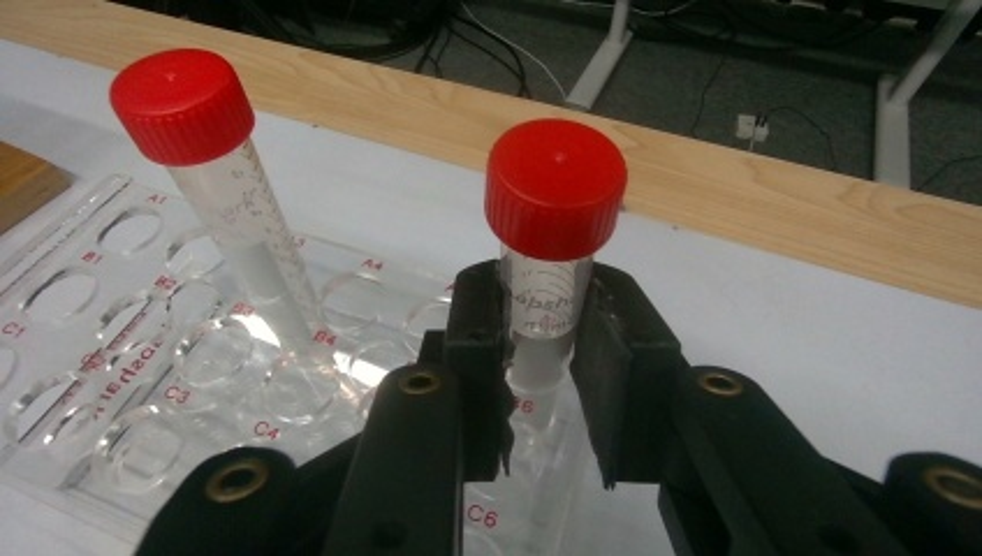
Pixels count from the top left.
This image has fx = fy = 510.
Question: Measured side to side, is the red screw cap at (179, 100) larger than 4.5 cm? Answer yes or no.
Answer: No

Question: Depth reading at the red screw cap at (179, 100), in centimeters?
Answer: 8.4

